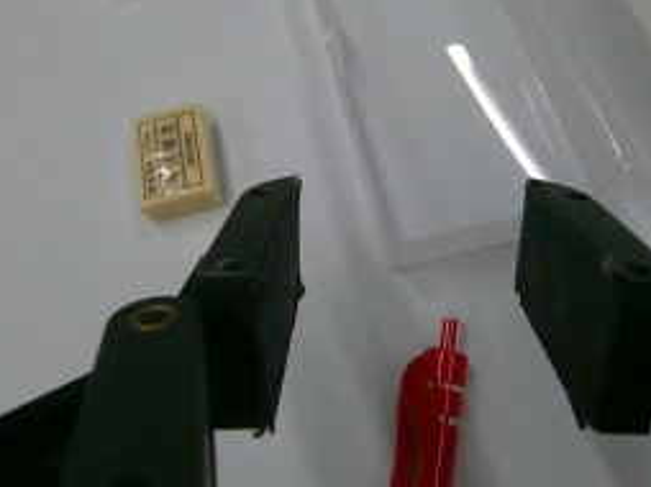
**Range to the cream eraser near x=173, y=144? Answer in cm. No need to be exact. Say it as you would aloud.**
seventeen centimetres

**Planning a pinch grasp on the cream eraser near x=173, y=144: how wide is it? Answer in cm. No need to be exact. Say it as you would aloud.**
two centimetres

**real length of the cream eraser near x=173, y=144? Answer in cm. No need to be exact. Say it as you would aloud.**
three centimetres

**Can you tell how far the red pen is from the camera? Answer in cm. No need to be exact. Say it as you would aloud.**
fourteen centimetres

